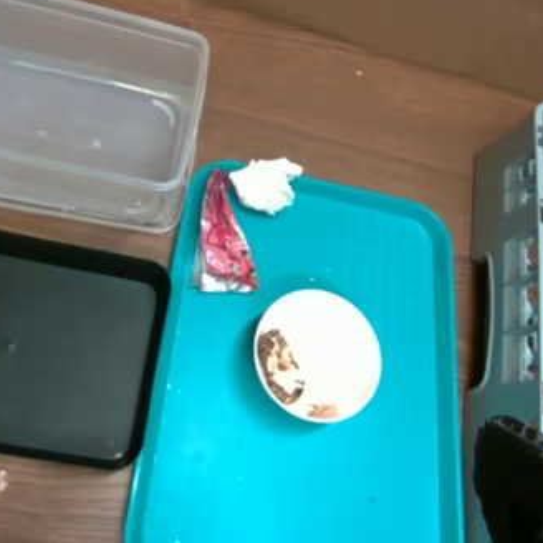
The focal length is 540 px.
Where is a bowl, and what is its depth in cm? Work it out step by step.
Position in the image: (317, 353)
Endpoints: (269, 308), (365, 404)
Span in the image = √((365 − 269)² + (404 − 308)²) = 136 px
Physical span ≈ 12.3 cm
Depth = focal length × physical span / span in the image = 540 × 12.3 / 136 = 48.8 cm
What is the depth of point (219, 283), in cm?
53.3
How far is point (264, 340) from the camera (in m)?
0.502
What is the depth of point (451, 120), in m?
0.700
